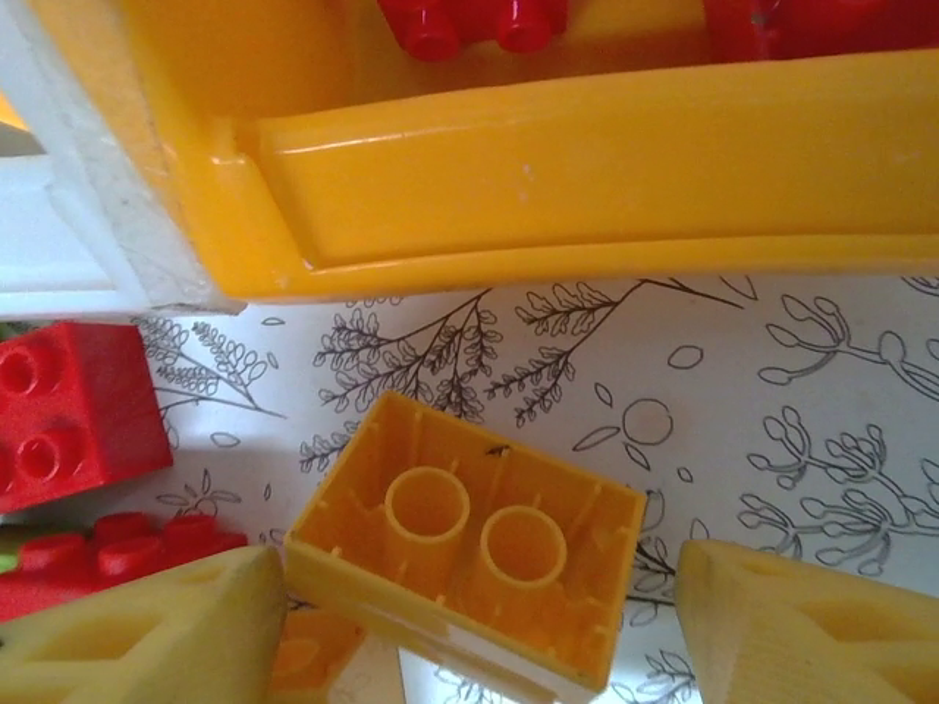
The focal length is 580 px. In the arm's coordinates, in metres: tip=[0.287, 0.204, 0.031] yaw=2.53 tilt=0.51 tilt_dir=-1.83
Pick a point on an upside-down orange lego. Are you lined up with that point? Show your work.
Upside-down orange lego: at (467, 550)
Going straight down, the gripper lands at: (481, 569)
Gap right in the picture ≈ -0.002 m
Gap up in the picture ≈ 0.002 m
Picture right, in the arm's axes = (cos(yaw), sin(yaw)) = (cos(2.53), sin(2.53)) = (-0.819, 0.574)
Picture up, in the arm's axes = (-sin(yaw), cos(yaw)) = (-0.574, -0.819)
Move = gap right × picture right + gap up × picture up = -0.002 × (-0.819, 0.574) + 0.002 × (-0.574, -0.819) = (0.000, -0.003) m
Target = tip + move = (0.287, 0.204) + (0.000, -0.003) = (0.287, 0.201) m
Length of the move = √(0.000² + (-0.003)²) = 0.003 m
Lined up (within 0.02 m)? 0.003 < 0.02, so yes
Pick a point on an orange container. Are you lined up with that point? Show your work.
Orange container: at (587, 163)
Going straight down, the gripper lands at: (481, 569)
Gap right in the picture ≈ 0.018 m
Gap up in the picture ≈ 0.056 m
Picture right, in the arm's axes = (cos(yaw), sin(yaw)) = (cos(2.53), sin(2.53)) = (-0.819, 0.574)
Picture up, in the arm's axes = (-sin(yaw), cos(yaw)) = (-0.574, -0.819)
Move = gap right × picture right + gap up × picture up = 0.018 × (-0.819, 0.574) + 0.056 × (-0.574, -0.819) = (-0.047, -0.036) m
Target = tip + move = (0.287, 0.204) + (-0.047, -0.036) = (0.240, 0.168) m
Length of the move = √((-0.047)² + (-0.036)²) = 0.059 m
Lined up (within 0.02 m)? 0.059 ≥ 0.02, so no
